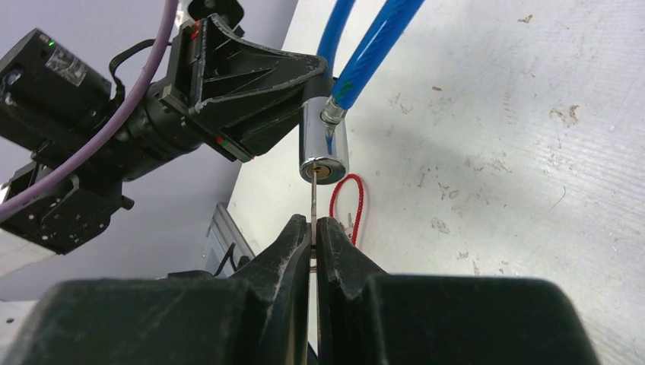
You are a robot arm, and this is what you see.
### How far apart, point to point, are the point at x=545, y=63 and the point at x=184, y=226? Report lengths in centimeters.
I'd say 70.5cm.

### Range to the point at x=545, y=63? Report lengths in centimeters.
About 26.0cm from the camera.

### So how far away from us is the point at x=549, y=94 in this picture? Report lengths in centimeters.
I'd estimate 25.4cm.

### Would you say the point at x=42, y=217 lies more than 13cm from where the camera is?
yes

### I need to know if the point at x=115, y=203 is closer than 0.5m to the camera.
yes

